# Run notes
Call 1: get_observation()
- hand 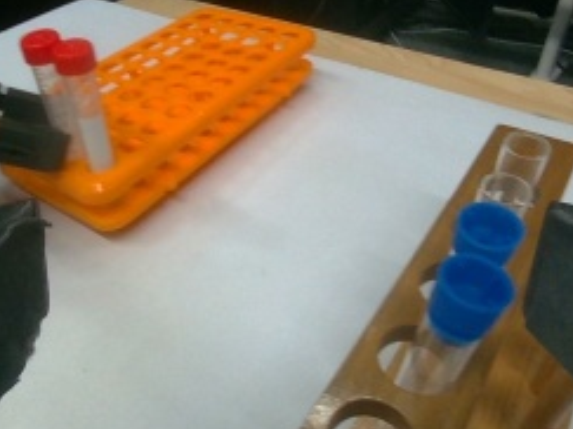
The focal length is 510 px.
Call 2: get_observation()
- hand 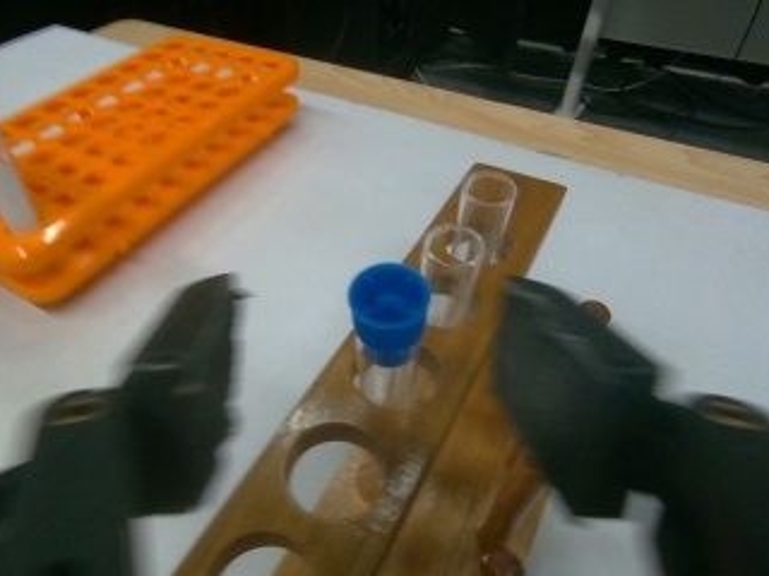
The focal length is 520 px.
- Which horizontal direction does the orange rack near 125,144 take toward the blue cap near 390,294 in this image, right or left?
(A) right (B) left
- (A) right
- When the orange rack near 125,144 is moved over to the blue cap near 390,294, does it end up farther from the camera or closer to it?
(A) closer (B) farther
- (A) closer
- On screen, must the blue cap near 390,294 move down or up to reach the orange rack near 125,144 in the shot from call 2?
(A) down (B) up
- (B) up
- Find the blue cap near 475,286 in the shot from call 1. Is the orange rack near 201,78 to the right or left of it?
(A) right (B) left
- (B) left
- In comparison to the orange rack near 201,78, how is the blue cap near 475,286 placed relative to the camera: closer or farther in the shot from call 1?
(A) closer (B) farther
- (A) closer
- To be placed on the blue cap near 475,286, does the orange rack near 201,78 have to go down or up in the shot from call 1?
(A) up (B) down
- (B) down
